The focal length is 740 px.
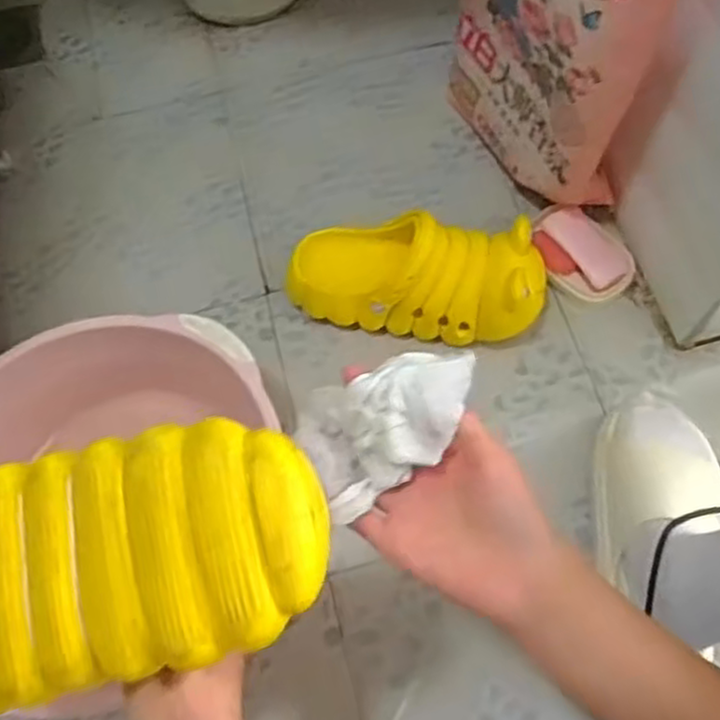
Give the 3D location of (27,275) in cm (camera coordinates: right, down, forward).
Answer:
(-37.5, -9.7, 84.4)

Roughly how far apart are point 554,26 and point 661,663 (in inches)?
19.73

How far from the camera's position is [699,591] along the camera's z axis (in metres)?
0.55

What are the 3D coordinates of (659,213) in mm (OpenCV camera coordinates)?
(302, -148, 729)

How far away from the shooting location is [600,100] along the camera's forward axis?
63.3cm

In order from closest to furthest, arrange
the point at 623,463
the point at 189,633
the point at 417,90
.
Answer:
the point at 189,633
the point at 623,463
the point at 417,90

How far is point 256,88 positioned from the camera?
92.4 cm

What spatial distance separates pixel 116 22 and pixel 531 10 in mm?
632

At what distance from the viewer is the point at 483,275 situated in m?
0.72

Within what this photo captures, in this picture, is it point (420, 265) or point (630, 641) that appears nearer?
point (630, 641)

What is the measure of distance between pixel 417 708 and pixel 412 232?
42.1cm

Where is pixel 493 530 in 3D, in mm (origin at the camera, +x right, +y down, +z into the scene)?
(68, 86, 386)

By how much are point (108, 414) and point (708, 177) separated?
56.1 cm

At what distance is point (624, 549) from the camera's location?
2.125 feet

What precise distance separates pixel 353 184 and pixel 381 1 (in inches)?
12.82

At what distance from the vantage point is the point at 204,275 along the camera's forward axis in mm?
837

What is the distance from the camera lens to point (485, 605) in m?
0.38

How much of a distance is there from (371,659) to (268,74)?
695mm

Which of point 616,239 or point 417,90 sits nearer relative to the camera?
point 616,239

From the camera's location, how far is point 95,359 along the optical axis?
64.8 centimetres

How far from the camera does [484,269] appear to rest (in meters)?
0.72

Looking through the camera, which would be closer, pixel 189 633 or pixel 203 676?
pixel 189 633

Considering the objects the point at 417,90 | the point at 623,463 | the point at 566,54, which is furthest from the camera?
the point at 417,90
